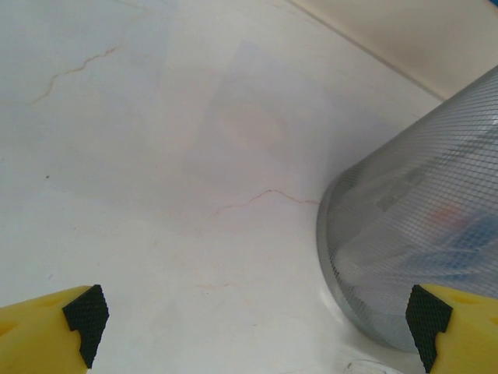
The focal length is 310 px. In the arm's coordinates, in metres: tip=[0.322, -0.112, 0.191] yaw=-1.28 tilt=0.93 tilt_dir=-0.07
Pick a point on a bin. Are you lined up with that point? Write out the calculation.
Bin: pixel (420, 234)
Where the gripper would land if lowered straight down: (159, 310)
Error right in the picture: about 0.151 m
Error up in the picture: about 0.047 m
Picture right, in the arm's axes = (cos(yaw), sin(yaw)) = (cos(-1.28), sin(-1.28)) = (0.287, -0.958)
Picture up, in the arm's axes = (-sin(yaw), cos(yaw)) = (0.958, 0.287)
Move = error right * picture right + error up * picture up = 0.151 * (0.287, -0.958) + 0.047 * (0.958, 0.287) = (0.088, -0.131) m
Target = tip + move = (0.322, -0.112) + (0.088, -0.131) = (0.410, -0.243) m
Length of the move = sqrt(0.088^2 + (-0.131)^2) = 0.158 m
Lined up (within 0.02 m)? 0.158 >= 0.02, so no
